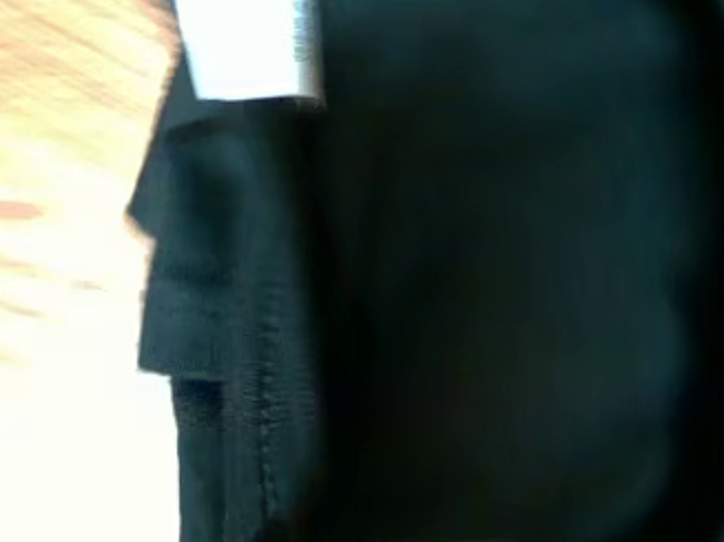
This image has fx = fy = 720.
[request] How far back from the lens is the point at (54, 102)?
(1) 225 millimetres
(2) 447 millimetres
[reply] 1
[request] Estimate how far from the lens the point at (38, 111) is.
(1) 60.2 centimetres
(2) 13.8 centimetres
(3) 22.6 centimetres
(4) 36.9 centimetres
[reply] 3
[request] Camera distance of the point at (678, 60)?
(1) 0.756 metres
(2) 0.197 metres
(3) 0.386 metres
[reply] 2
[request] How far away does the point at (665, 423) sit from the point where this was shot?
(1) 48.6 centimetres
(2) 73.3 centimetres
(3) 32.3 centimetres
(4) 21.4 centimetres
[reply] 4
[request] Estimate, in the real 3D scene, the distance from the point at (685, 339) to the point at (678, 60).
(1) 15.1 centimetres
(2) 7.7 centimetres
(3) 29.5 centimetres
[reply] 2
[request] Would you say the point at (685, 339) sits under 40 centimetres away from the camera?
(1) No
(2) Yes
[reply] 2
